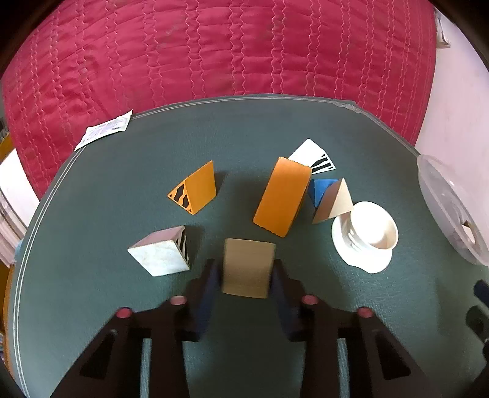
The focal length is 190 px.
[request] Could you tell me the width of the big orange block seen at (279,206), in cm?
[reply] 3.0 cm
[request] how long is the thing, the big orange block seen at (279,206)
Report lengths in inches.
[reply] 2.3 in
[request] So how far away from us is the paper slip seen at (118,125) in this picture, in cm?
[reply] 31.4 cm
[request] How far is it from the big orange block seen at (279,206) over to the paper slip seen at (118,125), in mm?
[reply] 401 mm
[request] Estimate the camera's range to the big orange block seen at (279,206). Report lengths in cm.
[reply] 14.6 cm
